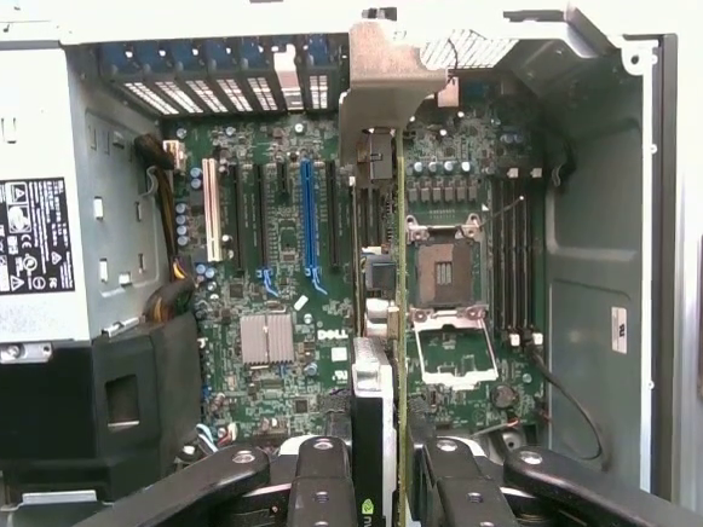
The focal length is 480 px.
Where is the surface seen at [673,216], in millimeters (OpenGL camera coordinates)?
(185, 27, -272)

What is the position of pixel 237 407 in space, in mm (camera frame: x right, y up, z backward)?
(-101, -129, -421)

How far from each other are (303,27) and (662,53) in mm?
202

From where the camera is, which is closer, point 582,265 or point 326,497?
point 326,497

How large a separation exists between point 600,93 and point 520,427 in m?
0.30

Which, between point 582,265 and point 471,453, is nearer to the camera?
point 471,453

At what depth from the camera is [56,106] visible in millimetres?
260

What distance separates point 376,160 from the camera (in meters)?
0.13

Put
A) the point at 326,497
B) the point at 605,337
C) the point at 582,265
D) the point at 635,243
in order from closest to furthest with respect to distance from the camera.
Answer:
the point at 326,497 < the point at 635,243 < the point at 605,337 < the point at 582,265

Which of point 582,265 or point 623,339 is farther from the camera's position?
point 582,265

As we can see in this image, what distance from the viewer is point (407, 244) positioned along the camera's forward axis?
0.42 metres

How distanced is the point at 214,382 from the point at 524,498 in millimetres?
365

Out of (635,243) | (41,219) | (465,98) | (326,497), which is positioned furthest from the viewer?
(465,98)

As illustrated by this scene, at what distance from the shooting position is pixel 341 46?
12.02 inches

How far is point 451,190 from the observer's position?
0.41 meters

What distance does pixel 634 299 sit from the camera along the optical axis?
30.2cm

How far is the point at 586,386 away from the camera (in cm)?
36.6

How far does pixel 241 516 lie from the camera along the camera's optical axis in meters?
0.09

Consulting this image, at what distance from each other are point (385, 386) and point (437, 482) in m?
0.04

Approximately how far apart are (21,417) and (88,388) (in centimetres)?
4.3

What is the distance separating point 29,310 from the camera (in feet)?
0.87

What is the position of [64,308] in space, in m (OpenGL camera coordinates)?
(-0.163, -0.026, -0.267)

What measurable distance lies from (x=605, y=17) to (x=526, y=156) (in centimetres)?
15.8
